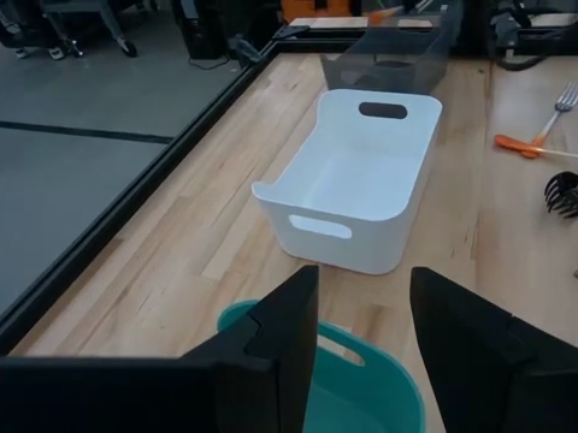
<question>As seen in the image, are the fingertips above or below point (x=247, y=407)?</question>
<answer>Above</answer>
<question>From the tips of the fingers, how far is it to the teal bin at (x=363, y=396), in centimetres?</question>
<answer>18.3 cm</answer>
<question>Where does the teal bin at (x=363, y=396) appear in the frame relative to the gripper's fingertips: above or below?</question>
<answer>Below</answer>
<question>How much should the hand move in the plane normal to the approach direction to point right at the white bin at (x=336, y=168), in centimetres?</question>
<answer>Left 1.0 cm, then down 4.7 cm</answer>
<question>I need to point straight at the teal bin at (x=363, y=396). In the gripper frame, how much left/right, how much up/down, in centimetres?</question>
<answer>Right 0.8 cm, then down 14.6 cm</answer>
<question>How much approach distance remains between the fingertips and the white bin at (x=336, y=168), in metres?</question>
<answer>0.370 m</answer>
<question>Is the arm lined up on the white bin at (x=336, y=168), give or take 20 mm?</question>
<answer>No</answer>
